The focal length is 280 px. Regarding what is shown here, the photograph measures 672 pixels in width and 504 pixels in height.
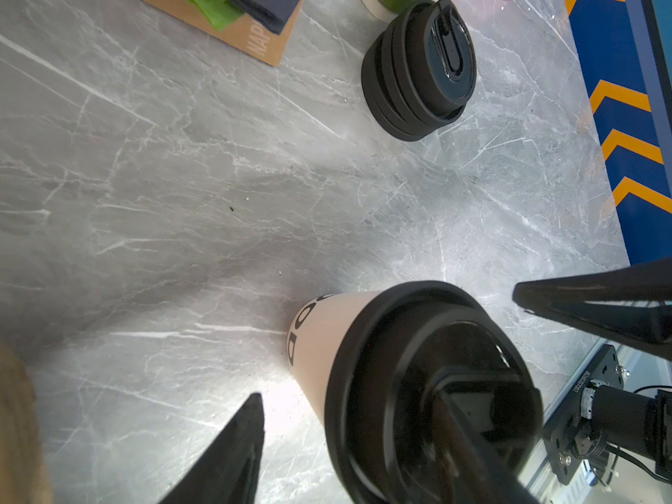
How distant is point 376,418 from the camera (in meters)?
0.09

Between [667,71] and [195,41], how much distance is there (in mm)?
650

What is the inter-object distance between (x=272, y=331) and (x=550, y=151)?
0.42 meters

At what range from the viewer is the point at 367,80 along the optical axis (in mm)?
235

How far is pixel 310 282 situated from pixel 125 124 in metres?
0.14

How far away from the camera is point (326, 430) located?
9.7 centimetres

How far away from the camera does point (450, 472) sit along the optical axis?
79 mm

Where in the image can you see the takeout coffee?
(325, 349)

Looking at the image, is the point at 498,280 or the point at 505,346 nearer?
the point at 505,346

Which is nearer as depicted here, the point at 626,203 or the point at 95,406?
the point at 95,406

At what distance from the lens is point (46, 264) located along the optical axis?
0.492 feet

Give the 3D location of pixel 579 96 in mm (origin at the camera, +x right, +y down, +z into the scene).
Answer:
(386, -229, 426)

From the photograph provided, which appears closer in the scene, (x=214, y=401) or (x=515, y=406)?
(x=515, y=406)

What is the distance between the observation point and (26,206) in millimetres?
148

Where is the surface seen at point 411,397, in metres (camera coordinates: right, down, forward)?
(0.026, 0.046, 0.095)

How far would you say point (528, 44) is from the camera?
0.37 m

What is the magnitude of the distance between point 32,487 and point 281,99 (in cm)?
22.1

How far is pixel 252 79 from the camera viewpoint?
0.659ft
